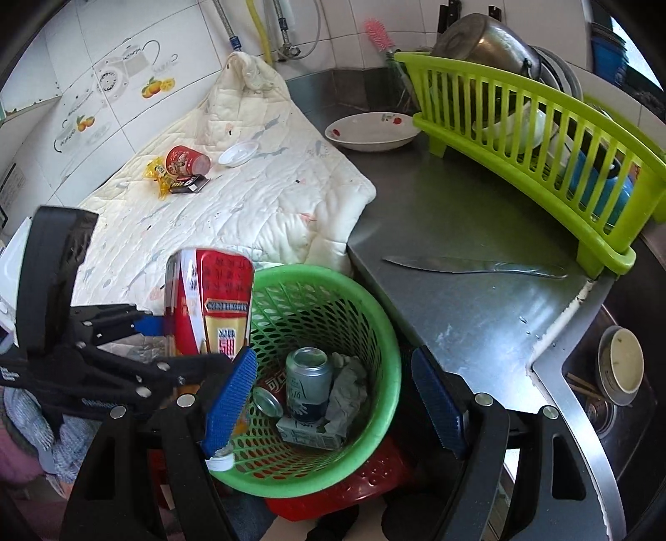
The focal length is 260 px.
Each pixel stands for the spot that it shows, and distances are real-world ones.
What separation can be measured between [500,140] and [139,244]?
1.998ft

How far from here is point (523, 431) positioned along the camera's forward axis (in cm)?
5.5

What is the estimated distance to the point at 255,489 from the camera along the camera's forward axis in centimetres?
17.3

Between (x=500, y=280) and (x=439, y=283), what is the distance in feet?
0.219

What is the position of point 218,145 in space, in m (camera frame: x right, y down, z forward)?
(-0.275, -0.333, 0.511)

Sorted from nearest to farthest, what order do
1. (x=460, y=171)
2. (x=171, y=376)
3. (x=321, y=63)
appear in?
(x=171, y=376) → (x=460, y=171) → (x=321, y=63)

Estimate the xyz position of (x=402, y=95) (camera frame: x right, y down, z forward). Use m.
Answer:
(0.177, -0.473, 0.503)

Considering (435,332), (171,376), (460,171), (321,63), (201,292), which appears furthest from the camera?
(321,63)

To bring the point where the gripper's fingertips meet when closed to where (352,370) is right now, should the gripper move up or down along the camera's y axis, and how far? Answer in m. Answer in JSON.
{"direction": "down", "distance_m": 0.088}

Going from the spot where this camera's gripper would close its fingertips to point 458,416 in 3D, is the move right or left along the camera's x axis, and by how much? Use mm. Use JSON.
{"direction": "right", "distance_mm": 38}

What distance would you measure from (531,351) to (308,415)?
11.81 inches

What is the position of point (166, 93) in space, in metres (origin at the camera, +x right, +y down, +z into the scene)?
(-0.447, -0.512, 0.436)

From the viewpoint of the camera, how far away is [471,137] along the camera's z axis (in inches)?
10.63

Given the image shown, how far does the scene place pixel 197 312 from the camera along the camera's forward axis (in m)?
0.151

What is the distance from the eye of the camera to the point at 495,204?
27.9 cm

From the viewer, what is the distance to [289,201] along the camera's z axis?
332 mm

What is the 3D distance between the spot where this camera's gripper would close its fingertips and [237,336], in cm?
7.8

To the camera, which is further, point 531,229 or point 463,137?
point 463,137

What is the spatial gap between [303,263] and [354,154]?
0.229 m

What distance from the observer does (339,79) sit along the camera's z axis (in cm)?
57.0

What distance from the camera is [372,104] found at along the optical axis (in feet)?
1.788

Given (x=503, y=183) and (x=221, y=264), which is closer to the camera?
(x=221, y=264)

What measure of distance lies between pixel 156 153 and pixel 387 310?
2.341 ft

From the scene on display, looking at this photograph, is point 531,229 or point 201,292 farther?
point 531,229

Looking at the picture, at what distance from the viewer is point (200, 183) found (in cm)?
44.5

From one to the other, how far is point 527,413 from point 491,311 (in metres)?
0.161

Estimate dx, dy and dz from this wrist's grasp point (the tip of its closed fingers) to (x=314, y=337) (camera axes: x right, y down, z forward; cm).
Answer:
(-3.1, 5.6, 30.0)
